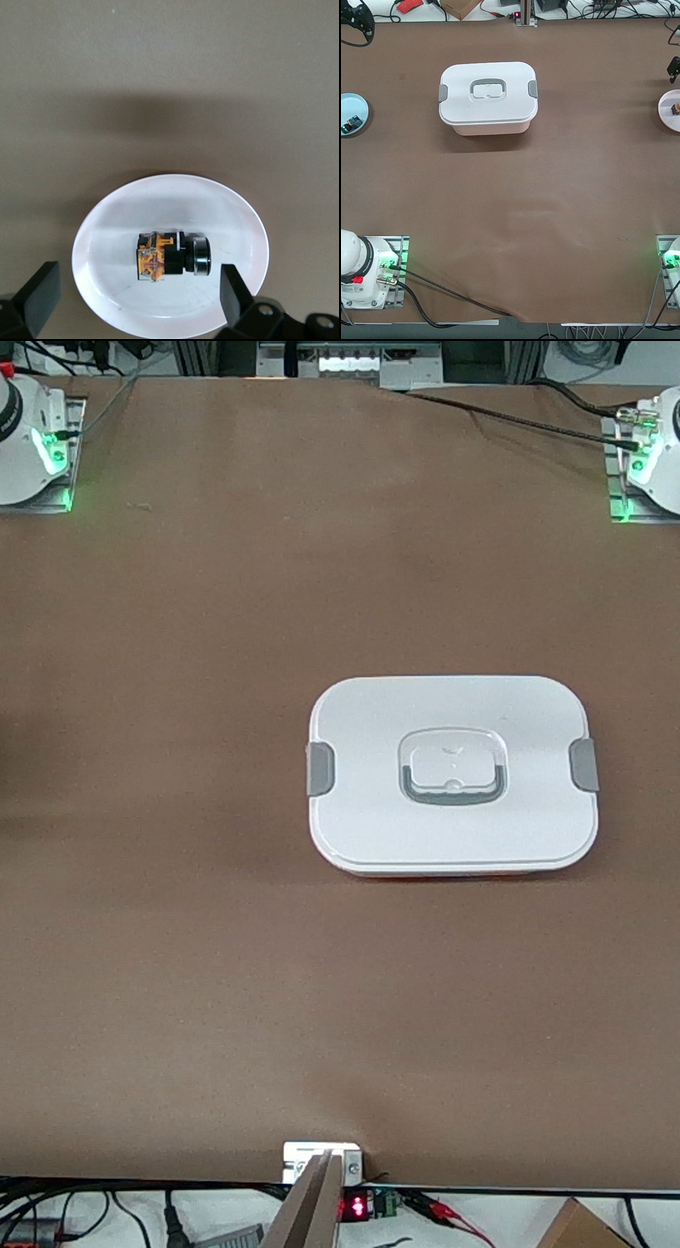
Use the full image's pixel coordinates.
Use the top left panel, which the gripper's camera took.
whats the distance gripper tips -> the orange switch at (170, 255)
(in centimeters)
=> 7.7 cm
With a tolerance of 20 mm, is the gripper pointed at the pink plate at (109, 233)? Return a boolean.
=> false
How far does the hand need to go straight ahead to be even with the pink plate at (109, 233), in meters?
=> 0.095 m
